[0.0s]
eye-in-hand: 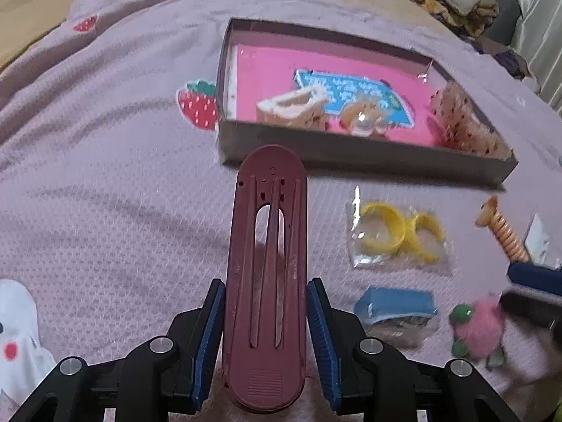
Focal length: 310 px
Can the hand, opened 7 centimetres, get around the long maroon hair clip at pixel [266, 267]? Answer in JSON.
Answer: {"result": true}
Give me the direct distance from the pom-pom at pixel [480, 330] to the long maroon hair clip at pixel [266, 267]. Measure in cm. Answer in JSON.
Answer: {"result_cm": 14.2}
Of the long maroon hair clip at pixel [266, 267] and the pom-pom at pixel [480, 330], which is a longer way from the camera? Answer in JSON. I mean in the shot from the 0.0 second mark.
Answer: {"result": "pom-pom"}
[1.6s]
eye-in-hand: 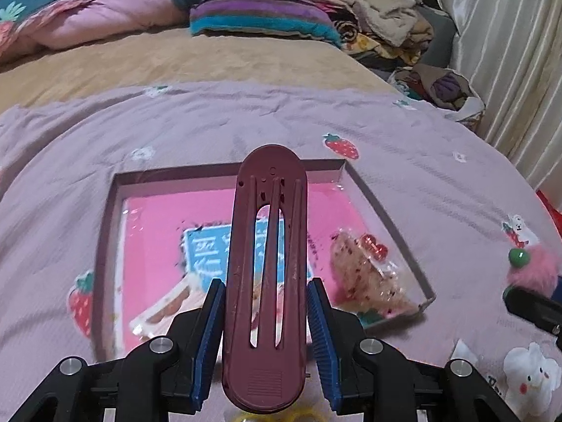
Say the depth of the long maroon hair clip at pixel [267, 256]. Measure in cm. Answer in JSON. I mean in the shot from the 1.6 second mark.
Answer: {"result_cm": 12.2}
